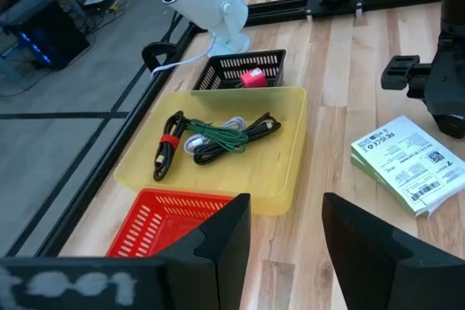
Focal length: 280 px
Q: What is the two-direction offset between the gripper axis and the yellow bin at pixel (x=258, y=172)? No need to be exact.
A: left by 2 cm, down by 11 cm
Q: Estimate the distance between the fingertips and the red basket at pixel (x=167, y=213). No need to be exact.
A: 34 cm
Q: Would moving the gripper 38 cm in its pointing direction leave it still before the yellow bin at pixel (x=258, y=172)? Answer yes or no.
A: no
